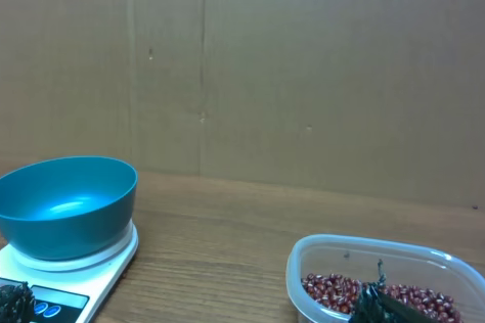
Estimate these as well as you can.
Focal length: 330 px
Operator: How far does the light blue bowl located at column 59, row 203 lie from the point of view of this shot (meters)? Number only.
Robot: 0.447
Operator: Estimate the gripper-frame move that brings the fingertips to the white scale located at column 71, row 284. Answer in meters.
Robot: left: 0.129; down: 0.167; forward: 0.195
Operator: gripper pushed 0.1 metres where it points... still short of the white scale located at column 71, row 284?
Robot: yes
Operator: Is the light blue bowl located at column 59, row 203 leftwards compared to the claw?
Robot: yes
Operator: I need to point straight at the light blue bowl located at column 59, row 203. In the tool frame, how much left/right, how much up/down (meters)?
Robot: left: 0.185; down: 0.141
